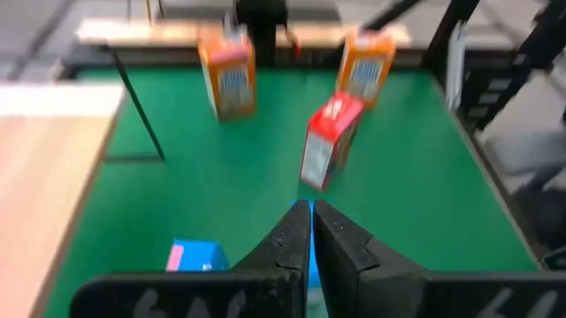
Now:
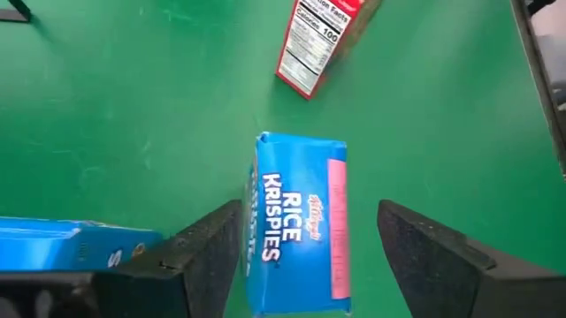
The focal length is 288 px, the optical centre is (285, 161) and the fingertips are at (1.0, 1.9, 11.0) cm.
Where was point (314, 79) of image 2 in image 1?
[322, 178]
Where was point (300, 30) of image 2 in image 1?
[310, 153]
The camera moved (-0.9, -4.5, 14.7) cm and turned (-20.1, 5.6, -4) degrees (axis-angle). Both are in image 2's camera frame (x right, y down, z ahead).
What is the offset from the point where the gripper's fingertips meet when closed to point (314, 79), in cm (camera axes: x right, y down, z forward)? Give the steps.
Same point in image 1: (322, 178)
Lens distortion: small, but the parallax is too slight for a reliable depth
Depth by eye ≈ 23.6 cm
Right of the camera = (x − centre x) × depth ÷ focal length = (314 − 285) × 23.6 ÷ 288 = 2.4 cm
Down from the camera = (y − centre y) × depth ÷ focal length = (79 − 161) × 23.6 ÷ 288 = -6.7 cm
Offset = (right, down, depth) − fingertips = (2.4, -6.7, 23.6) − (1.0, 1.9, 11.0) = (1.4, -8.6, 12.6) cm
Would closing now pinch that exact spot? no
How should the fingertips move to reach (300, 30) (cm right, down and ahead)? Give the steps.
Same point in image 1: (310, 153)
Lens distortion: small
Corrected for the turn = (310, 153) rotated by (20.1, -5.6, 4) degrees = (287, 48)
Shift in y = 48 − 30 = 18 px
Pixels from centre = 48 − 161 = -113 px
Depth = (focal length × move down − pixels from centre × move ahead) ÷ shift = (288 × (-4.5) − (-113) × 14.7) ÷ 18 = (-1296 − (-1661.1)) ÷ 18 = 365.1 ÷ 18 = 20.3 cm
Right of the camera = (x − centre x) × depth ÷ focal length = (300 − 285) × 20.3 ÷ 288 = 1.1 cm
Down from the camera = (y − centre y) × depth ÷ focal length = (30 − 161) × 20.3 ÷ 288 = -9.2 cm
Offset = (right, down, depth) − fingertips = (1.1, -9.2, 20.3) − (1.0, 1.9, 11.0) = (0.1, -11.1, 9.3) cm
Would closing now pinch that exact spot? no
